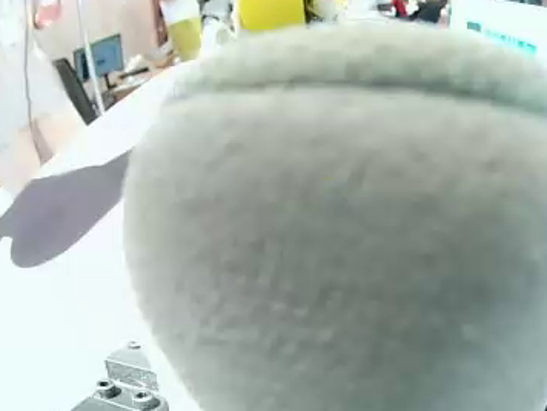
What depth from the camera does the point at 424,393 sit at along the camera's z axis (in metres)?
0.031

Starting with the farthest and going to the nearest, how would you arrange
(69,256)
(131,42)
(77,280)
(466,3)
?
(131,42) → (466,3) → (69,256) → (77,280)

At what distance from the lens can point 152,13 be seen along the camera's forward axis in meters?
3.520

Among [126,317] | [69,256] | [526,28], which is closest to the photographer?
[126,317]

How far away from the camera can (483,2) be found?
1.126ft

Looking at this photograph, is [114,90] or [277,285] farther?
[114,90]

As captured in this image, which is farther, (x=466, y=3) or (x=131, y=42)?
(x=131, y=42)

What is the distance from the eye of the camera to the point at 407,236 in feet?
0.100

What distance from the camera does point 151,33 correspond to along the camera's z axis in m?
3.608

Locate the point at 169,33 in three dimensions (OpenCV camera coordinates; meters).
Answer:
(-0.896, -1.348, 2.252)

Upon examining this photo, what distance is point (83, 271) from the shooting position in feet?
0.625

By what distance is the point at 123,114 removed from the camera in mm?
481

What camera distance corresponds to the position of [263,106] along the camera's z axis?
0.037 meters

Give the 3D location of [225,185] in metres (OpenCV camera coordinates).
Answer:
(-0.006, -0.002, 0.037)

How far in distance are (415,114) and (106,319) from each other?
18.0cm

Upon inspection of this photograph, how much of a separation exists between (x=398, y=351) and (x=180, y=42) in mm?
2699

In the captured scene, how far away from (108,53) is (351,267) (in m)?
2.916

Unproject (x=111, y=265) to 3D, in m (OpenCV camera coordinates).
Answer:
(-0.108, 0.037, 0.191)

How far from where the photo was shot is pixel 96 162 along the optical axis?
340mm

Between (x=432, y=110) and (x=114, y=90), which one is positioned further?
(x=114, y=90)

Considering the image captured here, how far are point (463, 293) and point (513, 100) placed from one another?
2.5 cm

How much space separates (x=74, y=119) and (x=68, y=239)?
0.753 m
